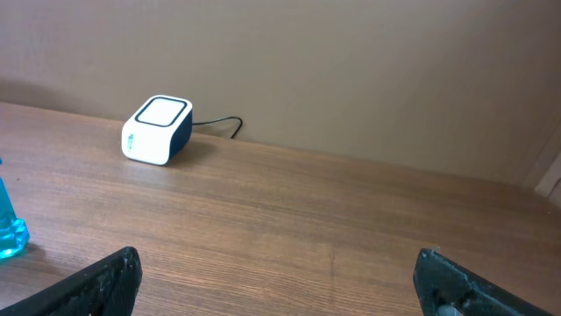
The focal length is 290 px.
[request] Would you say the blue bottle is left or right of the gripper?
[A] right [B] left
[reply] B
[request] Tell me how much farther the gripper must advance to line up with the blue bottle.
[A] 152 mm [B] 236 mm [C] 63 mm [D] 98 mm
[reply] A
